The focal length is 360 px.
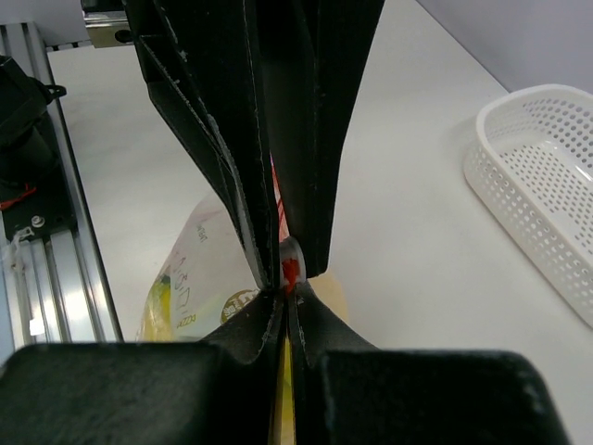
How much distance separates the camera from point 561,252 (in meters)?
0.41

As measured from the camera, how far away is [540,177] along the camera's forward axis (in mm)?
543

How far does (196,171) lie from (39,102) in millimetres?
181

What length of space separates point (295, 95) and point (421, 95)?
0.59m

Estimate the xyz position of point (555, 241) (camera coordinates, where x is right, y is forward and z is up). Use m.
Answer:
(0.297, 0.411, -0.018)

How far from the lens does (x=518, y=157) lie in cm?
55.9

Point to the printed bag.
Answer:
(199,269)

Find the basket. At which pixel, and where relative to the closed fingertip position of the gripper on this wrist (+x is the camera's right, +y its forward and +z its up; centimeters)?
(547,176), offset (38.4, 39.6, 9.4)

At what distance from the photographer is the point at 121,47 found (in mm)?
582

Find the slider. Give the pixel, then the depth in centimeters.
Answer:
(291, 256), 11.2 centimeters

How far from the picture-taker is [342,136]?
9.2cm

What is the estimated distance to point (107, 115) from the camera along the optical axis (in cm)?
51.0

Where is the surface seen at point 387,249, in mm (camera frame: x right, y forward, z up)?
(114, 455, -30)

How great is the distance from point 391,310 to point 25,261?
1.349 ft

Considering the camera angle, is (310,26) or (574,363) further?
(574,363)

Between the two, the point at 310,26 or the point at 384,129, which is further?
the point at 384,129

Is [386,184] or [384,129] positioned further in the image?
[384,129]

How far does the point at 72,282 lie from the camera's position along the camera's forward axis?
1.280ft

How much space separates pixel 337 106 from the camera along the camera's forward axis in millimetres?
87

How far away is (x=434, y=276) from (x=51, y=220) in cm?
45.6
